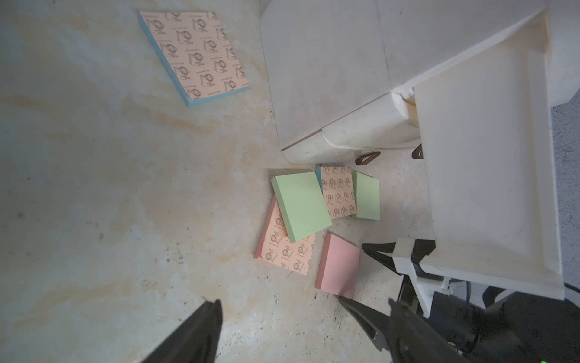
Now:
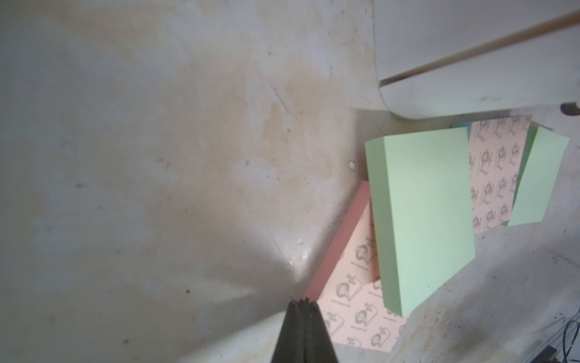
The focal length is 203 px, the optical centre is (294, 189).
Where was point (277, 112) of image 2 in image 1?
[246, 156]
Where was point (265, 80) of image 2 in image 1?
[242, 146]
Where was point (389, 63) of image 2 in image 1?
[282, 144]
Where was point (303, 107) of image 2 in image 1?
[254, 155]
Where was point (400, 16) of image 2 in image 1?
[283, 131]
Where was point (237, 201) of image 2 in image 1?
[232, 182]
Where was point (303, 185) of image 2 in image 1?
[255, 181]
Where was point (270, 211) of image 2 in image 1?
[243, 189]
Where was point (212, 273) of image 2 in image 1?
[222, 208]
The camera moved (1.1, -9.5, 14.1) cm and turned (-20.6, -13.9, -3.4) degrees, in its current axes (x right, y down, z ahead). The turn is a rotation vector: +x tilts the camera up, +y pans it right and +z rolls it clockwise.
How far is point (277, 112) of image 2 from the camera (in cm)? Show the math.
Same point in image 1: (246, 156)
Lens distortion: small
Corrected for the turn = (246, 156) rotated by (20.6, 13.9, 3.4) degrees = (298, 73)
Parallax in y = 73 - 112 = -39 px
Pixels from centre = 73 - 189 = -116 px
Depth = (focal length * move down - pixels from centre * move ahead) / parallax = (203 * (-9.5) - (-116) * 14.1) / (-39) = (-1928.5 - (-1635.6)) / (-39) = -292.9 / (-39) = 7.5 cm
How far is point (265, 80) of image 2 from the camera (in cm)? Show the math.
Same point in image 1: (242, 146)
Lens distortion: small, but non-square pixels can throw off triangulation
Depth ~ 7.4 cm
